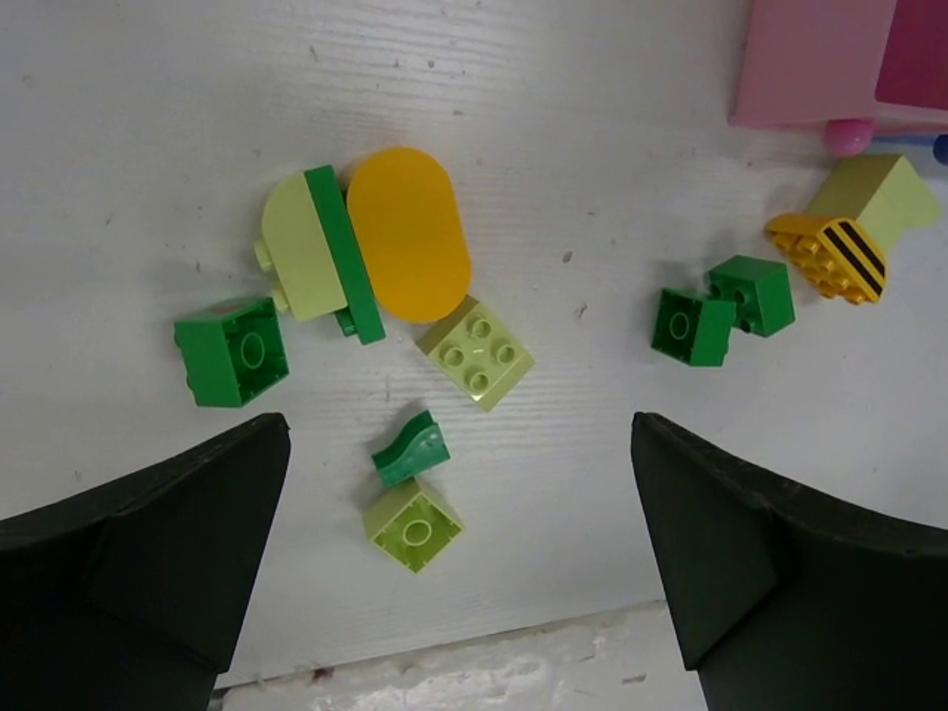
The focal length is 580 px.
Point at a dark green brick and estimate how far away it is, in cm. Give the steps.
Pixel: (751, 282)
Edge pixels: (744, 257), (757, 333)
Apparent size = √((757 - 744)² + (333 - 257)²) = 77 px
True size ≈ 3.9 cm
Distance = focal length · true size / apparent size = 580 · 3.9 / 77 = 29.4 cm
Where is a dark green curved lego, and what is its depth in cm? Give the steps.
Pixel: (416, 451)
Edge pixels: (376, 466), (440, 433)
Apparent size = √((440 - 376)² + (466 - 433)²) = 72 px
True size ≈ 3.2 cm
Distance = focal length · true size / apparent size = 580 · 3.2 / 72 = 25.8 cm
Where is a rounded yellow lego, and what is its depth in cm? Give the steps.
Pixel: (400, 199)
Edge pixels: (385, 149), (436, 320)
Apparent size = √((436 - 385)² + (320 - 149)²) = 178 px
True size ≈ 6.3 cm
Distance = focal length · true size / apparent size = 580 · 6.3 / 178 = 20.5 cm
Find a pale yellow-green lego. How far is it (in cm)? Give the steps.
Pixel: (291, 251)
Edge pixels: (272, 191), (314, 318)
Apparent size = √((314 - 272)² + (318 - 191)²) = 134 px
True size ≈ 4.4 cm
Distance = focal length · true size / apparent size = 580 · 4.4 / 134 = 19.0 cm
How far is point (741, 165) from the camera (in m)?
0.28
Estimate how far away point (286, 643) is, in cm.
27.6
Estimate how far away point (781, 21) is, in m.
0.24
